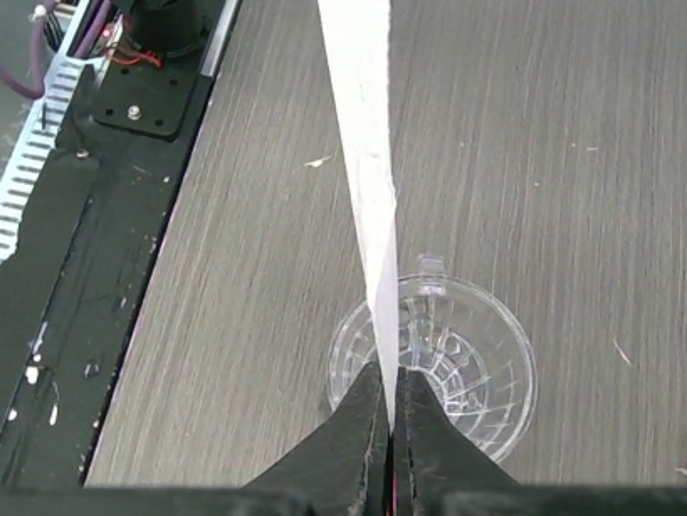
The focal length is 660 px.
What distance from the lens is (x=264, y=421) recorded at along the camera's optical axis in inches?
18.74

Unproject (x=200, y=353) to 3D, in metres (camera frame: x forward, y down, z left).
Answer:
(0.492, 0.071, 0.104)

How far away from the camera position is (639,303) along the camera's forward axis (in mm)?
523

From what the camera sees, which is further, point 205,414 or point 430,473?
point 205,414

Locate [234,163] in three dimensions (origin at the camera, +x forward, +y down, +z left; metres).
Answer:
(0.553, -0.076, 0.088)

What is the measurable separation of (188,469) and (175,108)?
0.29 meters

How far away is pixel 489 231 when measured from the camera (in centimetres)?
54.1

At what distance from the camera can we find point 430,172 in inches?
22.03

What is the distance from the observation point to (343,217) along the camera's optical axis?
0.54 m

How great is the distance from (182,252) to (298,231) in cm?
9.0

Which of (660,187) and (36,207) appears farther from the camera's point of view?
(660,187)

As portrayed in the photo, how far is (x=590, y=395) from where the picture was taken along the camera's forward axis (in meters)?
0.49

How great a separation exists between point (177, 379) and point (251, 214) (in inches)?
5.55

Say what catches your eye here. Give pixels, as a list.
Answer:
- dripper [444,365]
- filter [365,123]

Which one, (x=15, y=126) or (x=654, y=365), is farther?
(x=15, y=126)

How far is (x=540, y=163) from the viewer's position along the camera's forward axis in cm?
56.8

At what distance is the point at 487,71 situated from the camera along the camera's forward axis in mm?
602

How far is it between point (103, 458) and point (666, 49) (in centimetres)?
61.0
